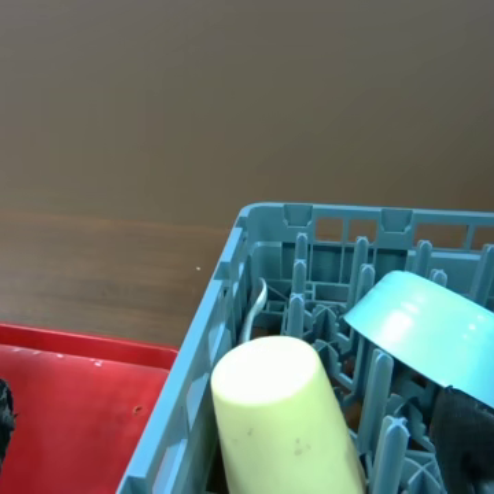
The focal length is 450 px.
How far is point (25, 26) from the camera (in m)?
0.614
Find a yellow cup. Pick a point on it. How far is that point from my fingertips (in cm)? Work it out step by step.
Where the fingertips would meet: pixel (220, 408), depth ~ 9.5 cm
Yellow cup: pixel (284, 437), depth ~ 20.5 cm
Ahead = object depth - fingertip depth = 20.5 - 9.5 = 11.0 cm
Right of the fingertips ~ 3.0 cm
Down from the fingertips ~ 5.4 cm
Total distance = sqrt(ahead**2 + right**2 + down**2) = sqrt(11.0**2 + 3.0**2 + 5.4**2) = 12.6 cm
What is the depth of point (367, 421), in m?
0.276
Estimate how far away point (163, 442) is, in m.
0.199
